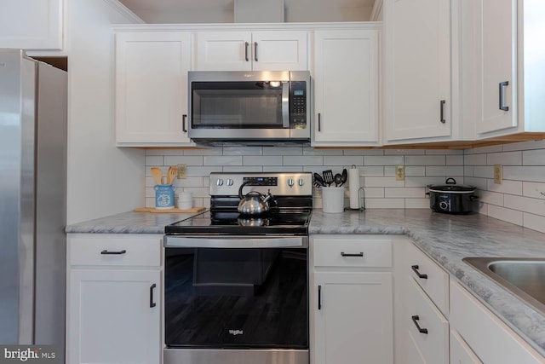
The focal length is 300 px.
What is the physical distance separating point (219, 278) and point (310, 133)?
99 cm

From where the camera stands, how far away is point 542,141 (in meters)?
1.35

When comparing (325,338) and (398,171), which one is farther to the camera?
(398,171)

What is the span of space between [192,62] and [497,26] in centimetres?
161

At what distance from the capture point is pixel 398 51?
175cm

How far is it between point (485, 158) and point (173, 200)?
81.8 inches

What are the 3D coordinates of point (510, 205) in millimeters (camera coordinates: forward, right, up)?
(1595, 1262, -126)

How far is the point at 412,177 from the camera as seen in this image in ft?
7.14

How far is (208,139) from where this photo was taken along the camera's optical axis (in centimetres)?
187

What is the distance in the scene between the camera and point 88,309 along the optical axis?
157cm

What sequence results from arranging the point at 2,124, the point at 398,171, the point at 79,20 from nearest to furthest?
the point at 2,124, the point at 79,20, the point at 398,171

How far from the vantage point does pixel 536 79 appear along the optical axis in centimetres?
105

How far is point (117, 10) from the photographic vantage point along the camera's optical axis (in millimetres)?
1988

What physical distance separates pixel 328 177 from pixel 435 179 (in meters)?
0.77

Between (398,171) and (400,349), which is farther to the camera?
(398,171)

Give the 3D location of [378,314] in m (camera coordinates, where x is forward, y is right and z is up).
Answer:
(1.52, 0.54, -0.67)

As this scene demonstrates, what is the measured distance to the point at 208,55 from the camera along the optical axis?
194 cm

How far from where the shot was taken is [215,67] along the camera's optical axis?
6.37 feet

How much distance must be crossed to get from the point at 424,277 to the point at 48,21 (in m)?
2.19

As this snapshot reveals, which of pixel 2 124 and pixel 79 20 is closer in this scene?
pixel 2 124

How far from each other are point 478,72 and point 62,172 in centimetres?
208

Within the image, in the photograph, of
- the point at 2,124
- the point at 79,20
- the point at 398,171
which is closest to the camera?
the point at 2,124

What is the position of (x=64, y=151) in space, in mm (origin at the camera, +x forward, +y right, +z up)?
(1562, -1082, 159)
